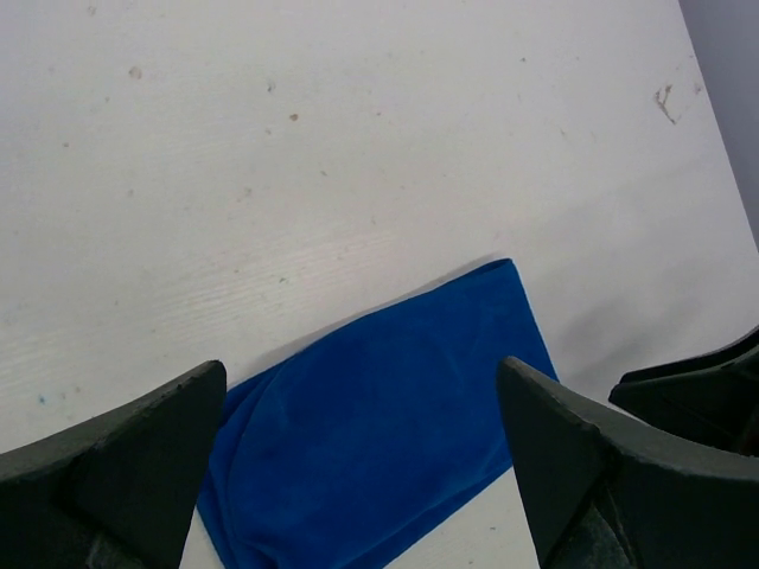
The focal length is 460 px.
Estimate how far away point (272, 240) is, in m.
0.332
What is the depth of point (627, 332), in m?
0.469
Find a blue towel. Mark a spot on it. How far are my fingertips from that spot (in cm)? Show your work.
Where the fingertips would meet: at (361, 364), depth ≈ 14.8 cm
Blue towel: at (357, 443), depth ≈ 32.8 cm
Forward = object depth - fingertip depth = 32.8 - 14.8 = 18.0 cm
Right of the fingertips ≈ -1.3 cm
Down from the fingertips ≈ 8.6 cm
Straight-line distance = √(forward² + right² + down²) = √(18.0² + (-1.3)² + 8.6²) = 20.0 cm
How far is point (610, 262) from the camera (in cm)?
46.9
